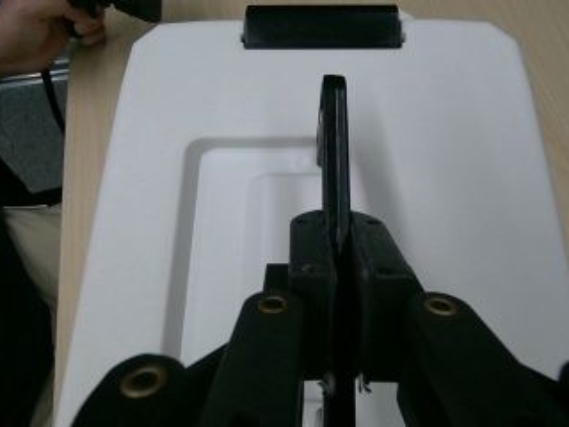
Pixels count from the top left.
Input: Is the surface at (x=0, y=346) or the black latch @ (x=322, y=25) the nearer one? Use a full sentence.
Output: In this photo, of the surface at (x=0, y=346) and the black latch @ (x=322, y=25), the one closer to the camera is the black latch @ (x=322, y=25).
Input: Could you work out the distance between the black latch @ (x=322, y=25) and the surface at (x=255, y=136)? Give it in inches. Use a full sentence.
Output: distance from the black latch @ (x=322, y=25) to the surface at (x=255, y=136) is roughly 2 in
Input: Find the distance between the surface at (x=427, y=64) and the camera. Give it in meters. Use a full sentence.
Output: In camera coordinates, the surface at (x=427, y=64) has a depth of 0.17 m.
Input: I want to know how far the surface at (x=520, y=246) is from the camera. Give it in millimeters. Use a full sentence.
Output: Measured from the camera, the surface at (x=520, y=246) is 137 mm away.
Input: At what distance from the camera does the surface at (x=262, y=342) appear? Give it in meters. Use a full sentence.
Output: The z-distance from the camera to the surface at (x=262, y=342) is 0.06 m.
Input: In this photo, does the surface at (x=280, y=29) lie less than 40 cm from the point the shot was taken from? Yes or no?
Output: yes
